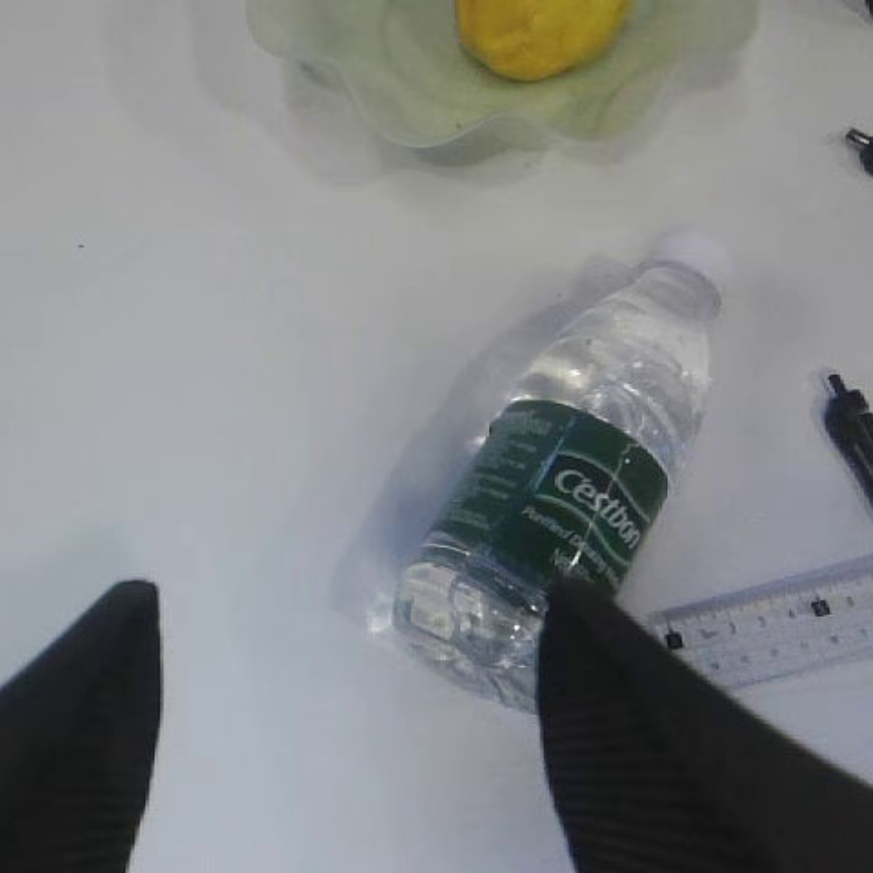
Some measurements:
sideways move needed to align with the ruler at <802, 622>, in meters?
right: 0.157 meters
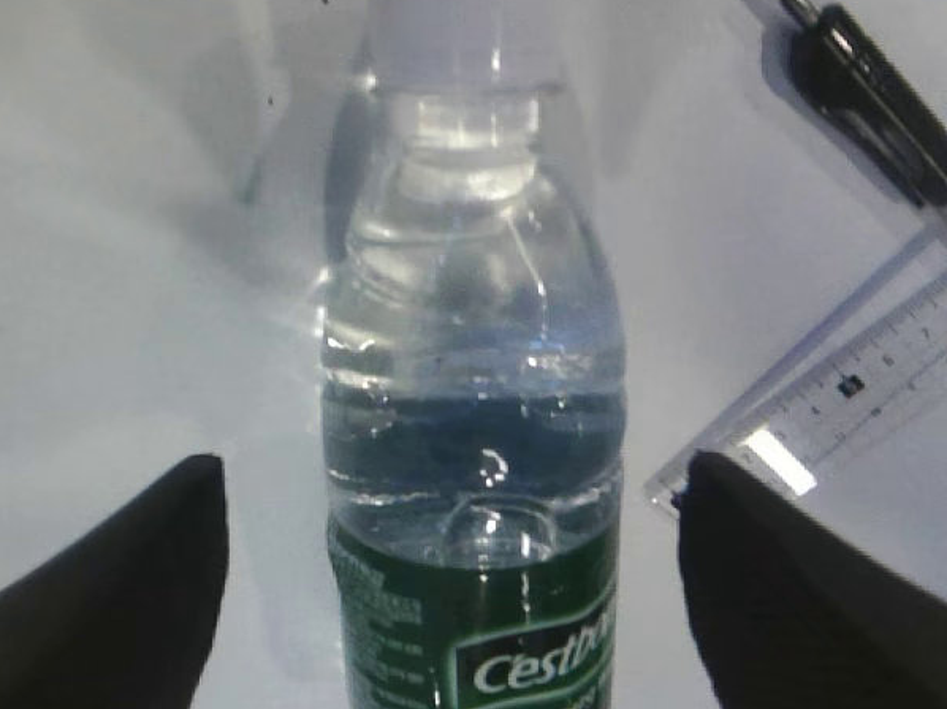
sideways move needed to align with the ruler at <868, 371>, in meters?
right: 0.101 meters
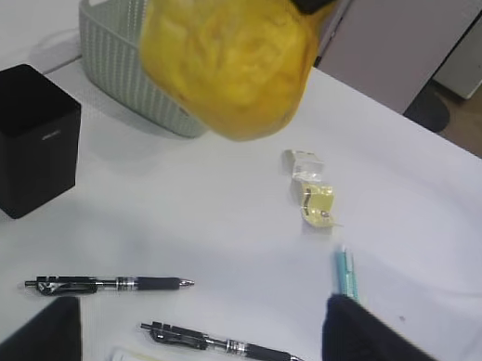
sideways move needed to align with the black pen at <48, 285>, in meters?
left: 0.125 meters
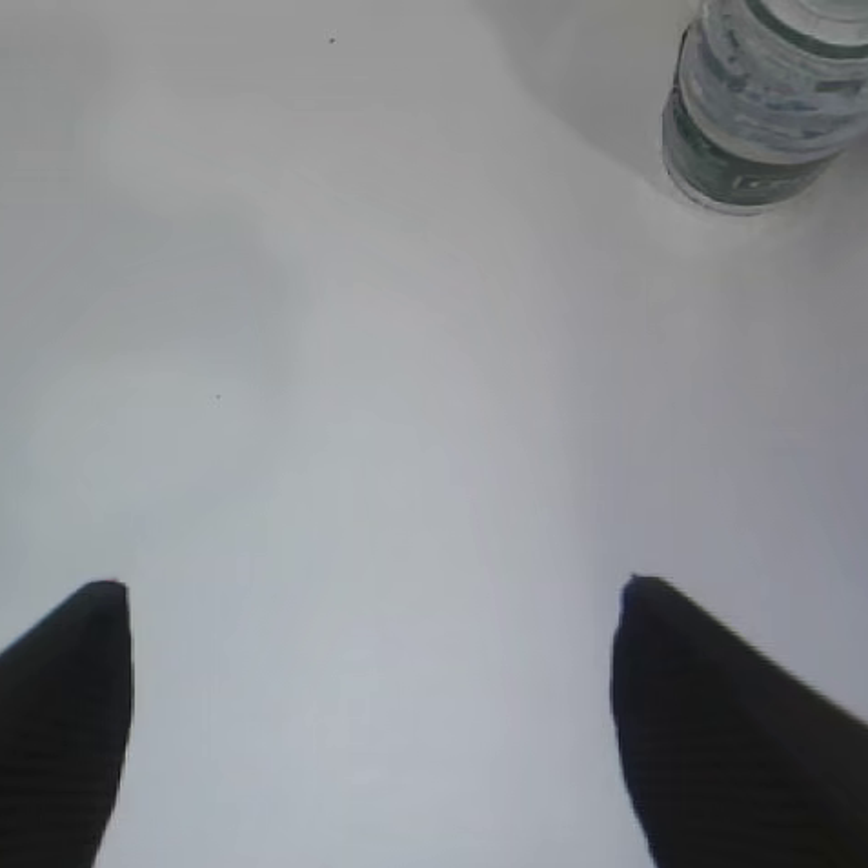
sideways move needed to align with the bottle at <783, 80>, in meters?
right: 0.106 meters
